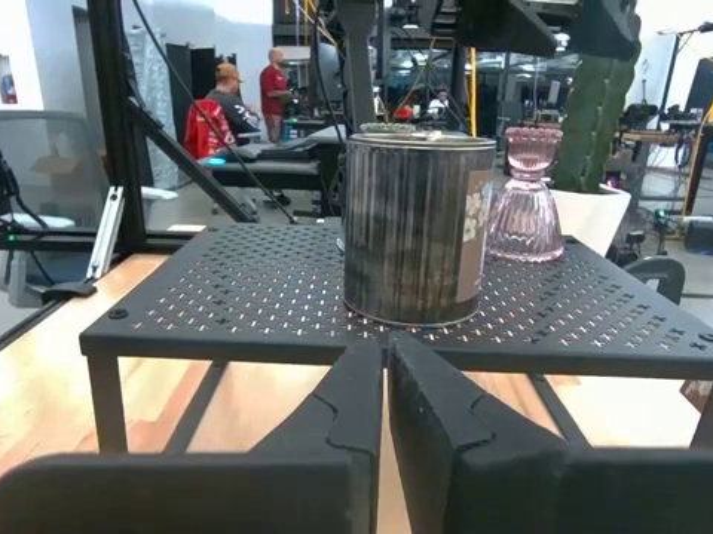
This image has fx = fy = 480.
Measured point to point, the spot at [452, 355] and the stand at [317, 318] are 7 cm apart.
Between the spot at [679, 92] and the spot at [308, 198], the distance is 427 cm.
The camera depth at the spot at [452, 355] is 23 cm.
Of the spot at [158, 427] and the stand at [317, 318], the lower depth value goes to the stand at [317, 318].
The spot at [178, 417] lies at roughly 38 cm from the camera.
From the spot at [178, 417] to the spot at [88, 344] it is 18 cm.
